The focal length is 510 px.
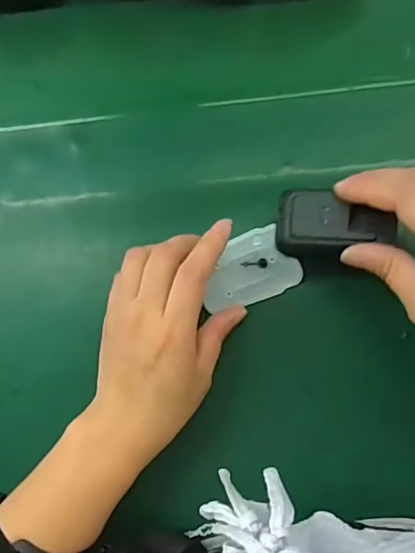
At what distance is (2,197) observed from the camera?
0.36 metres

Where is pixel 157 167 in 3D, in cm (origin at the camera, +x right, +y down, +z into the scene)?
(-3.6, -7.5, 38.3)

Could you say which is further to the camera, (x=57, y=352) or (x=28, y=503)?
(x=57, y=352)

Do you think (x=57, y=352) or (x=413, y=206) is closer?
(x=413, y=206)

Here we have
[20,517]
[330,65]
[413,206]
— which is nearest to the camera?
[413,206]

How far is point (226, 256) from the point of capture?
0.35 m

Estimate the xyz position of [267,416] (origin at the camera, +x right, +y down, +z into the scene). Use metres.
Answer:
(0.044, 0.103, 0.360)

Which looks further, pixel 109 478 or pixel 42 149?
pixel 42 149

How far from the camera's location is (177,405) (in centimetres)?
29.3

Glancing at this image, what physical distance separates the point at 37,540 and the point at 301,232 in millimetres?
233

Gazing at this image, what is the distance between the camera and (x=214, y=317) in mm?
328

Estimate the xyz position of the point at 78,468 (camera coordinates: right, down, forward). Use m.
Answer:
(-0.075, 0.112, 0.284)

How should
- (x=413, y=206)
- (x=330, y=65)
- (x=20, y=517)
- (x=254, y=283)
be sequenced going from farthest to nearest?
(x=330, y=65), (x=254, y=283), (x=20, y=517), (x=413, y=206)

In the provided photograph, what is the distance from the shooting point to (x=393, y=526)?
0.32m

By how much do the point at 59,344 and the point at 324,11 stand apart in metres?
0.30

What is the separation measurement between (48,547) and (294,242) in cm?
22.6

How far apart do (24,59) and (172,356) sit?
250 mm

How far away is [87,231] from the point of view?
35.4 cm

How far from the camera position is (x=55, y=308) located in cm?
36.5

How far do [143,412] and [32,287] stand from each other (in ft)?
0.44

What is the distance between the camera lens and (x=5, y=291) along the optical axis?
1.182 ft

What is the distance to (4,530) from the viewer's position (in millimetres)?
279

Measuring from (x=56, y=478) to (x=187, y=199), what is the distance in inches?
8.45
